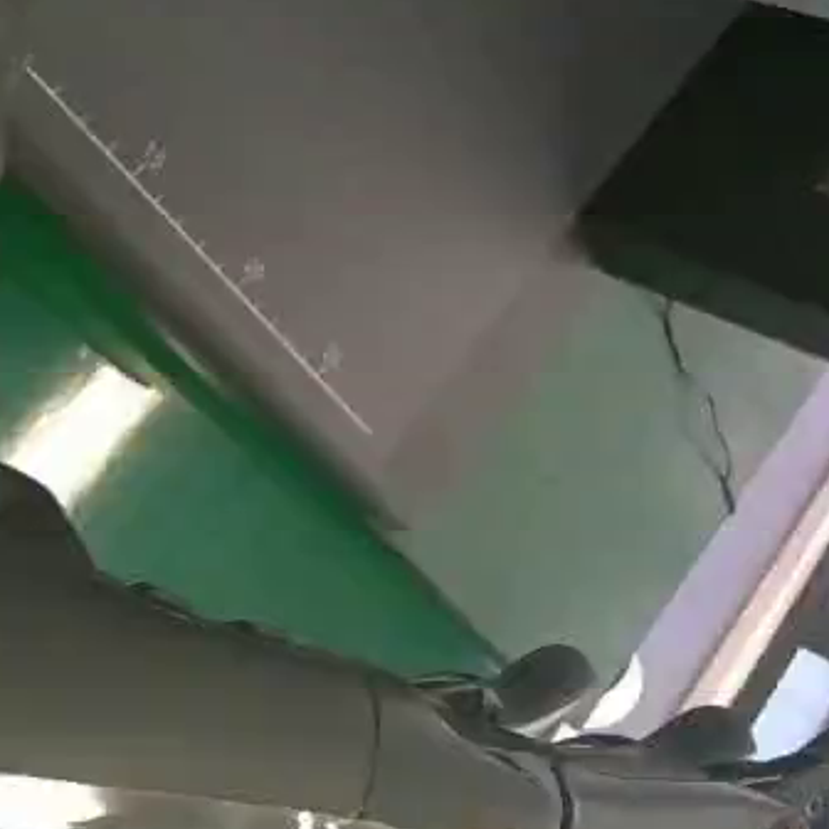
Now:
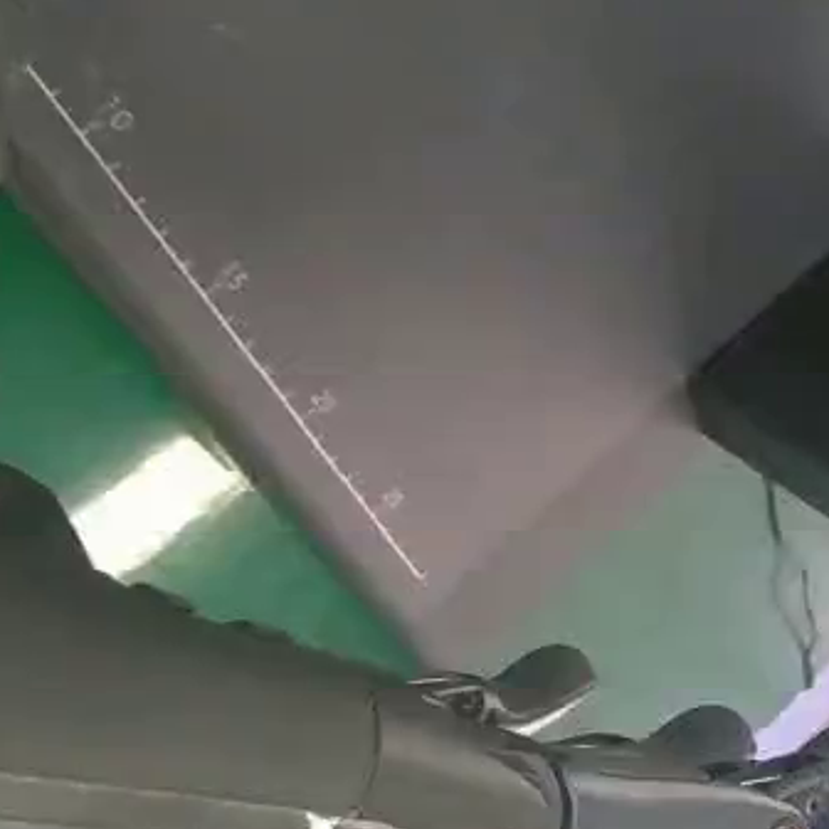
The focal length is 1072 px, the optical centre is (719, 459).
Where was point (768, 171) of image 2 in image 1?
[618, 6]
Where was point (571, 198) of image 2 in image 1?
[444, 49]
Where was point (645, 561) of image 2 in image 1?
[565, 404]
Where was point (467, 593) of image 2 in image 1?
[411, 446]
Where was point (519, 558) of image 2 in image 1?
[452, 408]
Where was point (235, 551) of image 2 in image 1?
[195, 428]
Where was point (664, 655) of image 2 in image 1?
[597, 495]
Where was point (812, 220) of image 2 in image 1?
[666, 51]
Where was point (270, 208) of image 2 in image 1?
[175, 84]
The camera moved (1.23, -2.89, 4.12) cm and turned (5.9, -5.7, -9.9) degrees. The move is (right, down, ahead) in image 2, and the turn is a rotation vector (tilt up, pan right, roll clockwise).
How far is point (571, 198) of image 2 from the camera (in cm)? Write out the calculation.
Match in image 1: (444, 49)
Lens distortion: small
With the camera's turn undone = (444, 49) rotated by (-5.9, 5.7, 9.9) degrees = (623, 147)
Shift in x = 623 - 571 = 52 px
Pixels from centre = 623 - 719 = -96 px
Depth = (focal length * move right - pixels from centre * move ahead) / shift = (1072 * 1.23 - (-96) * 4.12) / 52 = (1318.56 - (-395.52)) / 52 = 1714.08 / 52 = 33.0 cm
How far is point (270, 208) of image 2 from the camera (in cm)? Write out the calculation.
Match in image 1: (175, 84)
Lens distortion: small
With the camera's turn undone = (175, 84) rotated by (-5.9, 5.7, 9.9) degrees = (375, 144)
Shift in x = 375 - 270 = 105 px
Pixels from centre = 375 - 719 = -344 px
Depth = (focal length * move right - pixels from centre * move ahead) / shift = (1072 * 1.23 - (-344) * 4.12) / 105 = (1318.56 - (-1417.28)) / 105 = 2735.84 / 105 = 26.1 cm
